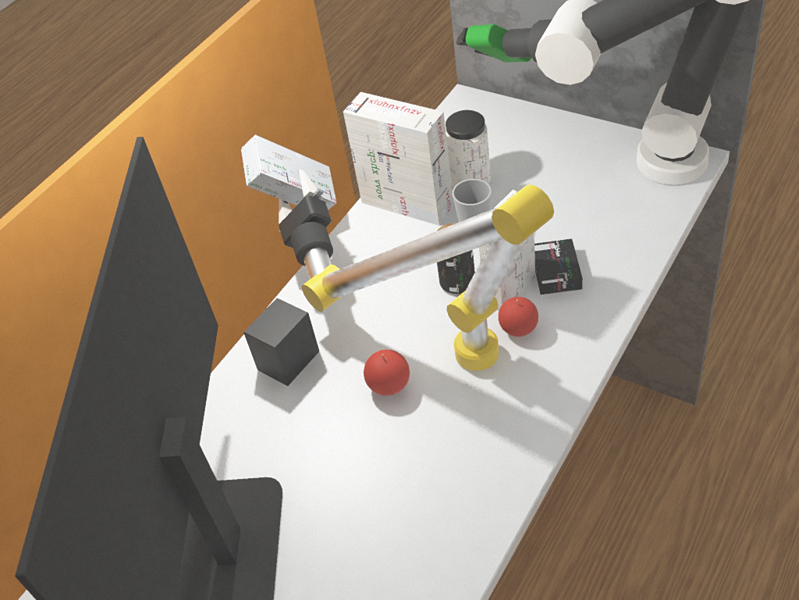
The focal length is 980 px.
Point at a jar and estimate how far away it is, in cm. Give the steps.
Pixel: (467, 147)
Opposite edges: (464, 110), (471, 178)
Size in pixels = sqrt((471 - 464)**2 + (178 - 110)**2) = 68 px
Real size ~ 12.2 cm
Distance = focal length * real size / size in pixels = 980 * 12.2 / 68 = 175.8 cm
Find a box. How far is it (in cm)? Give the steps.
Pixel: (557, 266)
Opposite edges: (535, 269), (578, 263)
Size in pixels = sqrt((578 - 535)**2 + (269 - 263)**2) = 43 px
Real size ~ 7.0 cm
Distance = focal length * real size / size in pixels = 980 * 7.0 / 43 = 159.5 cm
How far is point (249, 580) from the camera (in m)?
1.322
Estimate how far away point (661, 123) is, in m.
1.671
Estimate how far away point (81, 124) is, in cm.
350.5
